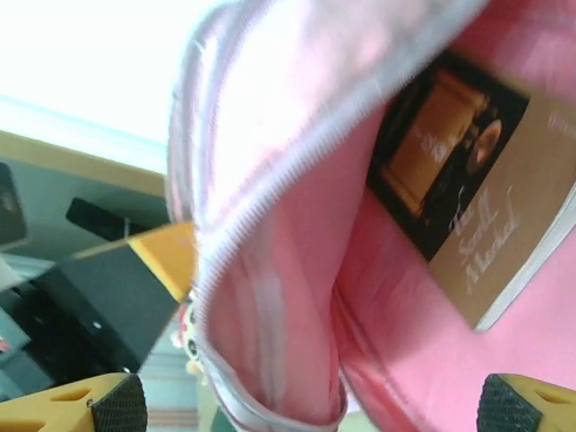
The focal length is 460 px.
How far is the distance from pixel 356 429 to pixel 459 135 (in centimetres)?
28.8

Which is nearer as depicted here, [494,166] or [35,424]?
[35,424]

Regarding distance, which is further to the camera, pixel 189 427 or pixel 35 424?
pixel 189 427

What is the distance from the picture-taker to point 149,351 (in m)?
0.194

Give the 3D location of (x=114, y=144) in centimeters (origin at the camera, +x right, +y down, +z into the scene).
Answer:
(-29.1, -11.9, 78.6)

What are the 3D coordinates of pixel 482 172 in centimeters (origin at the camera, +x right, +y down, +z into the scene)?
(12.4, -2.8, 28.6)

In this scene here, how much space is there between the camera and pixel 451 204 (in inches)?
11.98

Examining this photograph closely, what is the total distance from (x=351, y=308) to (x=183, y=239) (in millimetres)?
206

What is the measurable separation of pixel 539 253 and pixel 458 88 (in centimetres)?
13.6

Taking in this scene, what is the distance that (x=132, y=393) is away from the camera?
90 millimetres

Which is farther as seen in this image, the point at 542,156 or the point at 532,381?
the point at 542,156

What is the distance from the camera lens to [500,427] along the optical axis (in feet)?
0.270

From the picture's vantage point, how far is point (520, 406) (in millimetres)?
75

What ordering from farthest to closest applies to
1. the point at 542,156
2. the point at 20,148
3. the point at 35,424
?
the point at 20,148, the point at 542,156, the point at 35,424

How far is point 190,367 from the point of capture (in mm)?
671

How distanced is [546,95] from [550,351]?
5.67 inches

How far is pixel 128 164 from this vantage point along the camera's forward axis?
2.659 feet

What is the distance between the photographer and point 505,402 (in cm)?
8.1

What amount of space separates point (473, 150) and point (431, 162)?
3.8cm

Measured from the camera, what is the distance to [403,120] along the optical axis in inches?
14.36

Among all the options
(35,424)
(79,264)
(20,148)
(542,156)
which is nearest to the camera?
(35,424)

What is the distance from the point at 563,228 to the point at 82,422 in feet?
0.785

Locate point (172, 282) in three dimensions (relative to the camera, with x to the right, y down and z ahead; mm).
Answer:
(-47, 27, 189)
